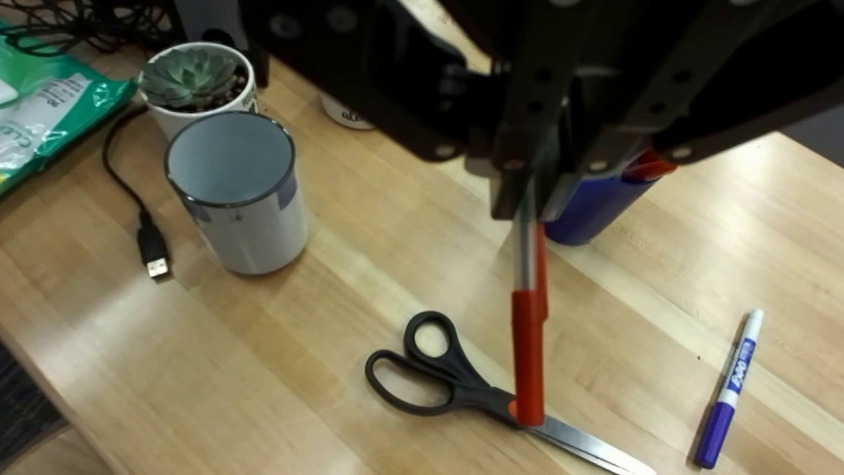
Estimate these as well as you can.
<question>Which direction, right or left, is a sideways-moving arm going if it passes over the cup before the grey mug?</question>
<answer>left</answer>
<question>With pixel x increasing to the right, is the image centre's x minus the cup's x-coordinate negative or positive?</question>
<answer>negative</answer>
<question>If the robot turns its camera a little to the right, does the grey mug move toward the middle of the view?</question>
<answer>no</answer>
